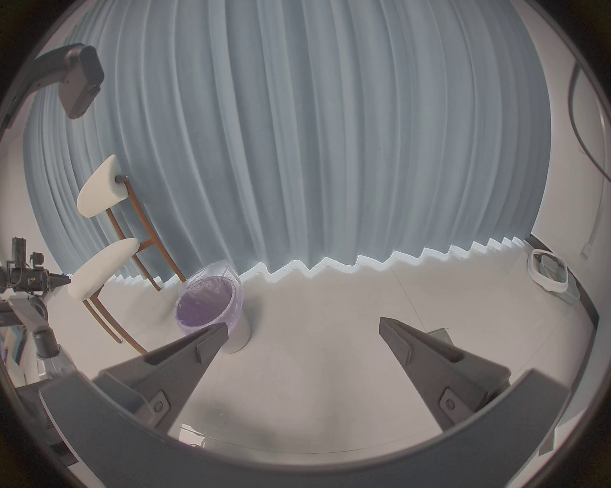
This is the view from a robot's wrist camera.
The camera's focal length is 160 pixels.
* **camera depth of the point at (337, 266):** 0.866 meters
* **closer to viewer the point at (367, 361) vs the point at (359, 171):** the point at (367, 361)
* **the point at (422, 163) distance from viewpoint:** 0.578 meters
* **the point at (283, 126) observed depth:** 0.534 meters
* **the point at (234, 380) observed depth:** 0.419 meters
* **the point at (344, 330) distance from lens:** 0.569 meters
